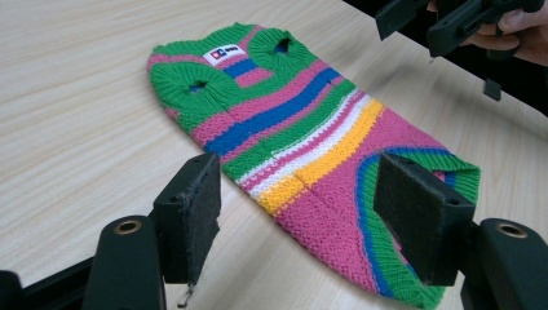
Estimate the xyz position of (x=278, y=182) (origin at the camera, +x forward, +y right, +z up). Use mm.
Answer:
(176, 3, -17)

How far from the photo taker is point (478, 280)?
64 mm

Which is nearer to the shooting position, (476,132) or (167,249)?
(167,249)

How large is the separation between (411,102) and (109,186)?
283 millimetres

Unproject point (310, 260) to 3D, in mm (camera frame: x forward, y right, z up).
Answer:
(160, 21, -60)

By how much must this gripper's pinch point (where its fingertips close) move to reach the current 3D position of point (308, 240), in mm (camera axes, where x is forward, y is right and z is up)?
(45, 10, -41)

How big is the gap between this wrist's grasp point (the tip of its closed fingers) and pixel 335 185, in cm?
7.8

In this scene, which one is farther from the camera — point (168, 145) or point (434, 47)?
point (434, 47)

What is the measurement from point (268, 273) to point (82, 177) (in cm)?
11.5

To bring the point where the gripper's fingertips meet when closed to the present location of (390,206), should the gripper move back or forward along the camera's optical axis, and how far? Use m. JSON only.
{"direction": "back", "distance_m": 0.021}

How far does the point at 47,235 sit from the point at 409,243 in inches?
6.20

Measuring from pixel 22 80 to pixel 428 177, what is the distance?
0.24 metres

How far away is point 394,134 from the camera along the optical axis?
0.775 ft

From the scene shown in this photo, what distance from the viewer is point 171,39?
253 mm

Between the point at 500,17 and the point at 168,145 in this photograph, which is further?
the point at 500,17

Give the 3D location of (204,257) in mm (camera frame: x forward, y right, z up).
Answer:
(82, -20, -30)

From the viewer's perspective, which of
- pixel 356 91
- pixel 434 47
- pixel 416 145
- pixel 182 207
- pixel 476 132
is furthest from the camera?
pixel 476 132

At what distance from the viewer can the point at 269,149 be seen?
0.627 feet

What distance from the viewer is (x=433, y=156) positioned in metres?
0.23

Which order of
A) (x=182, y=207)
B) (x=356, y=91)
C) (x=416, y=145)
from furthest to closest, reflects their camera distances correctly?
(x=356, y=91) > (x=416, y=145) > (x=182, y=207)

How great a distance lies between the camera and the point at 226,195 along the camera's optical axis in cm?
17.1

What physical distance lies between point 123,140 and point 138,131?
11 mm

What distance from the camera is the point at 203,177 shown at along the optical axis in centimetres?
8.3

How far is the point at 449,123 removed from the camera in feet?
0.94

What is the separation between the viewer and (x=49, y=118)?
0.564ft

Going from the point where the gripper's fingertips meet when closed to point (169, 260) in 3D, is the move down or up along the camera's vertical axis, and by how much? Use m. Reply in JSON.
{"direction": "down", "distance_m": 0.019}

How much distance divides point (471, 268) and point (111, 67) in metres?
0.24
